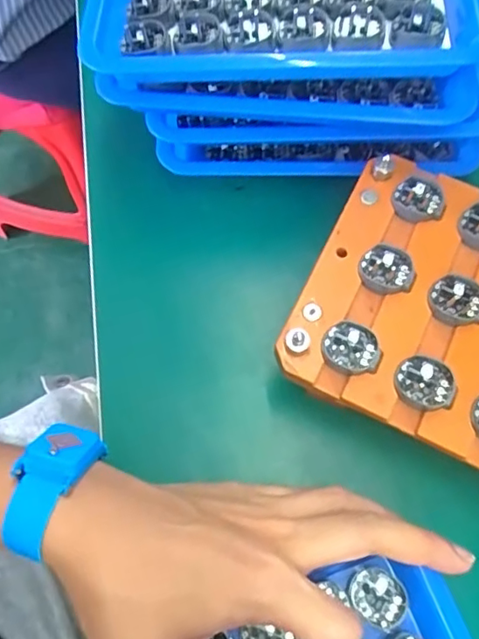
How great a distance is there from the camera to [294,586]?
234 millimetres

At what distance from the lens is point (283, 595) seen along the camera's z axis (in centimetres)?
23.1

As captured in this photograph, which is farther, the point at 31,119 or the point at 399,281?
the point at 31,119

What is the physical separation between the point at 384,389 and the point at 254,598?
0.111 meters

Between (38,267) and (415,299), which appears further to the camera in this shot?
(38,267)

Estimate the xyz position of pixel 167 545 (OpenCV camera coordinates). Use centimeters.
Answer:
(-3.1, 9.6, 23.9)

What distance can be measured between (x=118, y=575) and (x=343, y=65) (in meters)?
0.265

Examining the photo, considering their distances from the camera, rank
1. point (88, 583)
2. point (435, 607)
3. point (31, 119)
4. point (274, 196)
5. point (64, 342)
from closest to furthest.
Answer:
1. point (88, 583)
2. point (435, 607)
3. point (274, 196)
4. point (31, 119)
5. point (64, 342)

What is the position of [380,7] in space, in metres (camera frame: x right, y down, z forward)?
(0.079, -0.174, 0.299)

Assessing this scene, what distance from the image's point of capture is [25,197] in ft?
4.194

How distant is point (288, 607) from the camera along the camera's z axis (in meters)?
0.231

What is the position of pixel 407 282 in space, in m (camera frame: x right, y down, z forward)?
(0.089, -0.020, 0.291)

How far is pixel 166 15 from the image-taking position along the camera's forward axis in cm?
30.5

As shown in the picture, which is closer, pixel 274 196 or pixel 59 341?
pixel 274 196

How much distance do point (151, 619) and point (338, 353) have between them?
143 mm

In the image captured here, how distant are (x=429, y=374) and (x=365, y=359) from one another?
0.032 meters

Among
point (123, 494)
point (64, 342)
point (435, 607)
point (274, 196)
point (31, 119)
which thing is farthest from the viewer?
point (64, 342)

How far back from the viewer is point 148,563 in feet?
0.764

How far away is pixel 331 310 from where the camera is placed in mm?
287

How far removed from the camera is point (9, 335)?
3.892 feet

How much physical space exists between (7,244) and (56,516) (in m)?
1.151

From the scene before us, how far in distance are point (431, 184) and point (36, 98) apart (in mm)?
710

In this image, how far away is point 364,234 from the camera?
30.4 cm
